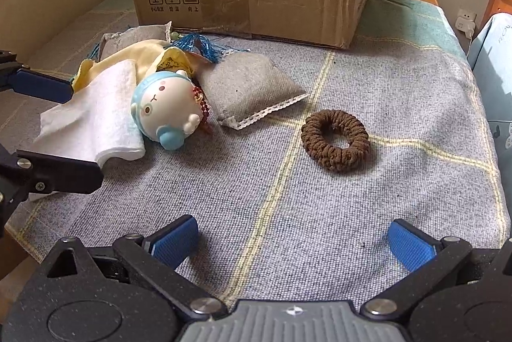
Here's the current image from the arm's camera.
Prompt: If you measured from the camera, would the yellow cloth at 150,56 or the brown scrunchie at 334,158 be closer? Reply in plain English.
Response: Of the yellow cloth at 150,56 and the brown scrunchie at 334,158, the camera is closer to the brown scrunchie.

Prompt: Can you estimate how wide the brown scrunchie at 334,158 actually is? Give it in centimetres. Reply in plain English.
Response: The physical width of the brown scrunchie at 334,158 comes out to 4cm.

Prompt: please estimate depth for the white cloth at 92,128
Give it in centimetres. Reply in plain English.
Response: The distance between the lens and the white cloth at 92,128 is 18cm.

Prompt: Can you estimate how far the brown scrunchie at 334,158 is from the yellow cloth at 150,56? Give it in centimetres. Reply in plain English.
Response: Between the yellow cloth at 150,56 and the brown scrunchie at 334,158, the distance is 17cm.

